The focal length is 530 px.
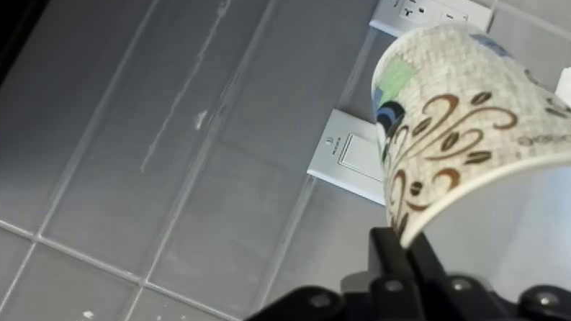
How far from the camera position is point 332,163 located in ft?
1.685

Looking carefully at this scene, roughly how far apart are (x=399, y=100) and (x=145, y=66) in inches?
15.79

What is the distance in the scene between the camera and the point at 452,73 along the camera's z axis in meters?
0.185

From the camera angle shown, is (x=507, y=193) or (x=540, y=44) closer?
(x=507, y=193)

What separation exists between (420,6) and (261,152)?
236 mm

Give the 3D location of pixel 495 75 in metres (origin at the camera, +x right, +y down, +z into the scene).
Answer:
(0.071, -0.029, 0.178)

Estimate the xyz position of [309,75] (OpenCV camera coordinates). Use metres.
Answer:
(0.025, -0.087, 0.547)

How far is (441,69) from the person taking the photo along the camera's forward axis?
191mm

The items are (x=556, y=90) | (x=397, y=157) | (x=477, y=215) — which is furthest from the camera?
(x=556, y=90)

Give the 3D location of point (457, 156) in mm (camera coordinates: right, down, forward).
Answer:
(49, -1, 150)

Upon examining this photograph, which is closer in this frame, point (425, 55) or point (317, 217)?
point (425, 55)

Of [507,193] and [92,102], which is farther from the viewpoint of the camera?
[92,102]

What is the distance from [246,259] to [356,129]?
0.166 metres

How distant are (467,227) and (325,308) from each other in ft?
0.337

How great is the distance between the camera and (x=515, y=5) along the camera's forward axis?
58.7cm

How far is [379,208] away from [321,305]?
40.1cm

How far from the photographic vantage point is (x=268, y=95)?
0.540 metres

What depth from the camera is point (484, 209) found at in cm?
19.7

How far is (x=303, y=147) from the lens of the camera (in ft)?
1.718

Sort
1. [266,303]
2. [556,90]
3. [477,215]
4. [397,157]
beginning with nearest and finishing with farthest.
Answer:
[397,157], [477,215], [266,303], [556,90]

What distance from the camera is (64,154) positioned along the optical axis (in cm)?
51.7

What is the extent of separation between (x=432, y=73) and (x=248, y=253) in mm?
339

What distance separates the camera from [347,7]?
22.59 inches
